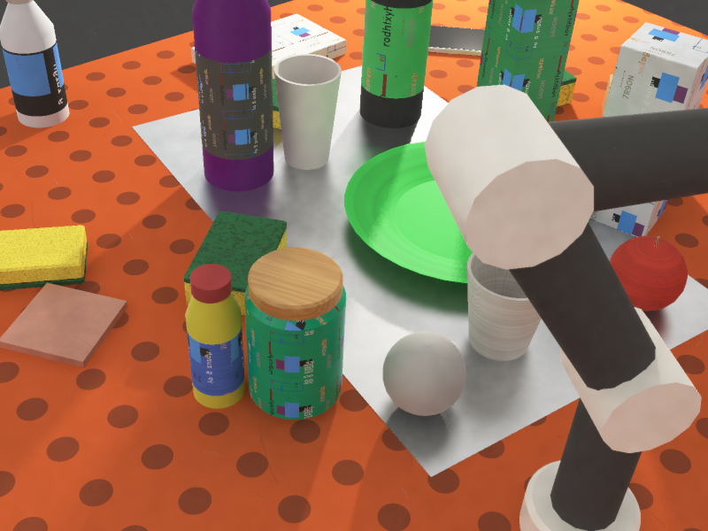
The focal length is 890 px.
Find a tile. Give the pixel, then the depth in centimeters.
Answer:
[64, 325], 77.1 centimeters

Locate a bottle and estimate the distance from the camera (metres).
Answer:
(215, 338), 0.667 metres

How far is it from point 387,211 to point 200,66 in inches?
9.31

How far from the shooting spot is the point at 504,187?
0.382 m

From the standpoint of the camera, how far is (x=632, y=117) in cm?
44.9

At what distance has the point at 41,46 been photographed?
974 millimetres

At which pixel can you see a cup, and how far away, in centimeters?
(307,107), 92.8 centimeters

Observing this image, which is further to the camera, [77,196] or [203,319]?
[77,196]

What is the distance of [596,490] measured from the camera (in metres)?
0.575

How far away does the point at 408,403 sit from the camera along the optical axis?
68.7 centimetres

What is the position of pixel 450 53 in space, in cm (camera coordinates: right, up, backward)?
(13.3, 29.1, -122.0)

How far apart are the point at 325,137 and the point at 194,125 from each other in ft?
0.589

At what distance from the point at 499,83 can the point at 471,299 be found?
0.345 m

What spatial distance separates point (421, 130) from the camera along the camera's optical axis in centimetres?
106.2

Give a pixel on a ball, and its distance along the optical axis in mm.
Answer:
[424, 373], 677 mm

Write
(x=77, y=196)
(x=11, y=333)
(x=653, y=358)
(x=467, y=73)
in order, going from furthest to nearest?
1. (x=467, y=73)
2. (x=77, y=196)
3. (x=11, y=333)
4. (x=653, y=358)

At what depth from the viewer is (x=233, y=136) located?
35.66 inches

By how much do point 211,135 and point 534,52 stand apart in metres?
0.354

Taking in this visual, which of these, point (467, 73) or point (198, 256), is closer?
point (198, 256)

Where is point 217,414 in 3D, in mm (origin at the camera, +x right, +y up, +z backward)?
(-109, -119, -712)

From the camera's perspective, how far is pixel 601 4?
1.375 metres
